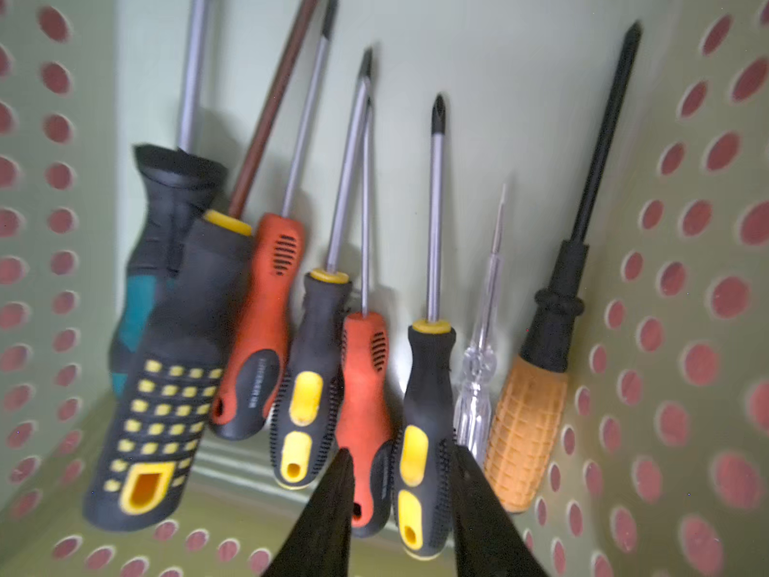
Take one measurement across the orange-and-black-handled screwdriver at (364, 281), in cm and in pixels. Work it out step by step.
Physical span ≈ 14.3 cm
Opposite edges: (364, 129), (364, 537)
Span in pixels = 537 − 129 = 408 px
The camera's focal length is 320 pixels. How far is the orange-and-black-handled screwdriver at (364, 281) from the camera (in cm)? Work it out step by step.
Depth = focal length × physical span / span in pixels = 320 × 14.3 / 408 = 11.2 cm
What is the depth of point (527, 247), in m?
0.121
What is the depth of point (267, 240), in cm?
11.5
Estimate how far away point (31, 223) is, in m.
0.110
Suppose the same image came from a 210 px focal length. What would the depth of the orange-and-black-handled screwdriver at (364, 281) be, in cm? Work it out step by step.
Depth = focal length × physical span / span in pixels = 210 × 14.3 / 408 = 7.4 cm
